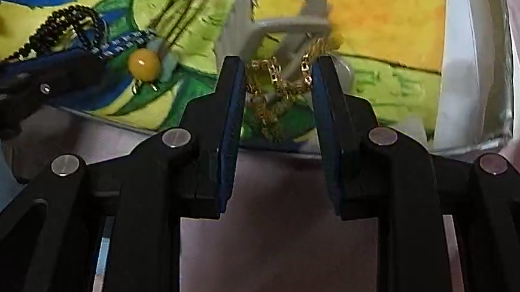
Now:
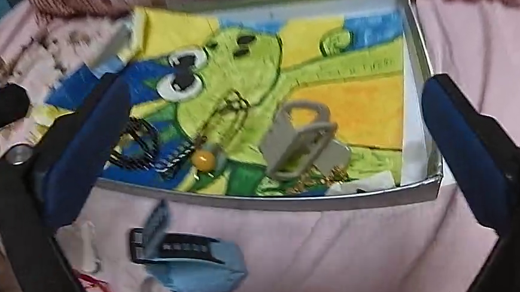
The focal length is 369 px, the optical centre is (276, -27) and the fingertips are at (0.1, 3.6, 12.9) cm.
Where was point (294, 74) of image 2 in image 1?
out of view
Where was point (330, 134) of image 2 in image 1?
[320, 36]
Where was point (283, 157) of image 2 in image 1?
[249, 67]
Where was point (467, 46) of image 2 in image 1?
out of view
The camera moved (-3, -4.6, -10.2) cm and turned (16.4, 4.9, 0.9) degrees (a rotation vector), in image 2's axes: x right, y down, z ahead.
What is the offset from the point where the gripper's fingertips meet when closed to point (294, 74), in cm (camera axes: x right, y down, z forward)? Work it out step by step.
Same point in image 1: out of view, so can't triangulate
Depth by eye ≈ 35.2 cm
Right of the camera ≈ 1.7 cm
Down from the camera ≈ 9.9 cm
Offset = (right, down, depth) − fingertips = (1.7, 9.9, 35.2) − (0.1, 3.6, 12.9) = (1.6, 6.3, 22.3) cm
Is that point where the fingertips would close? no
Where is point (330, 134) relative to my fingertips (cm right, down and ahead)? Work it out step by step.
Same point in image 1: (320, 36)
Lens distortion: too large to triangulate
Depth by eye ≈ 23.6 cm
Right of the camera ≈ 3.7 cm
Down from the camera ≈ 11.1 cm
Offset = (right, down, depth) − fingertips = (3.7, 11.1, 23.6) − (0.1, 3.6, 12.9) = (3.6, 7.5, 10.7) cm
Is that point where the fingertips would close? no
